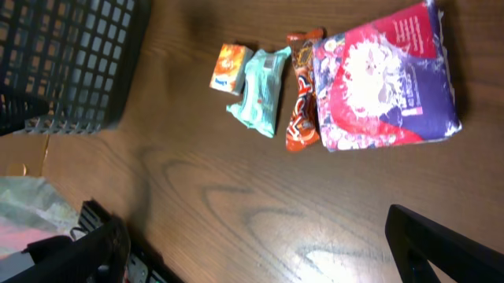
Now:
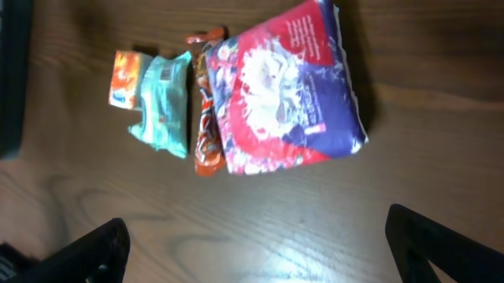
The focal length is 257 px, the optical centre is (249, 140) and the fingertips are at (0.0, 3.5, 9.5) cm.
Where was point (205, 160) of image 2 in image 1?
[298, 136]
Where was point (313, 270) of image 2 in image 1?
[385, 251]
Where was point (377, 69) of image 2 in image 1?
[472, 70]
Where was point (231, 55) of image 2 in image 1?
[338, 47]
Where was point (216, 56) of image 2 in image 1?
[323, 47]
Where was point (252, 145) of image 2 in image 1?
[349, 122]
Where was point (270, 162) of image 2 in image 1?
[364, 139]
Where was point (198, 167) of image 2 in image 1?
[289, 142]
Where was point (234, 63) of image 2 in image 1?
[339, 54]
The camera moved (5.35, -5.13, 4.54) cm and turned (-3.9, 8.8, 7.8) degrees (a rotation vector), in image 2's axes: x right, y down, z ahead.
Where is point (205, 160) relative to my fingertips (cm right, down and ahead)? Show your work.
Same point in image 1: (298, 136)
Lens distortion: small
Without the rotation = (298, 136) rotated by (3.9, -8.8, -7.8) degrees = (256, 115)
Parallax in x = 256 - 205 = 51 px
Pixels from centre = 256 - 249 = 7 px
Depth = (focal length * move right - pixels from centre * move ahead) / parallax = (257 * 5.35 - 7 * 4.54) / 51 = (1374.95 - 31.78) / 51 = 1343.17 / 51 = 26.3 cm
Right of the camera = (x - centre x) * depth / focal length = (205 - 249) * 26.3 / 257 = -4.5 cm
Down from the camera = (y - centre y) * depth / focal length = (160 - 140) * 26.3 / 257 = 2.0 cm
Offset = (right, down, depth) - fingertips = (-4.5, 2.0, 26.3) - (0.0, 3.5, 9.5) = (-4.5, -1.5, 16.8) cm
If I closed now, would that point be between the fingertips? no
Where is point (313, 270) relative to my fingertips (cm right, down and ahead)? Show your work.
Same point in image 1: (385, 251)
Lens distortion: small
Without the rotation = (385, 251) rotated by (3.9, -8.8, -7.8) degrees = (347, 209)
Parallax in y = 209 - 270 = -61 px
Pixels from centre = 209 - 140 = 69 px
Depth = (focal length * move down - pixels from centre * move ahead) / parallax = (257 * (-5.13) - 69 * 4.54) / (-61) = (-1318.41 - 313.26) / (-61) = -1631.67 / (-61) = 26.7 cm
Right of the camera ~ 6.7 cm
Down from the camera ~ 13.7 cm
Offset = (right, down, depth) - fingertips = (6.7, 13.7, 26.7) - (0.0, 3.5, 9.5) = (6.7, 10.2, 17.2) cm
If I closed now, would that point be between the fingertips? no
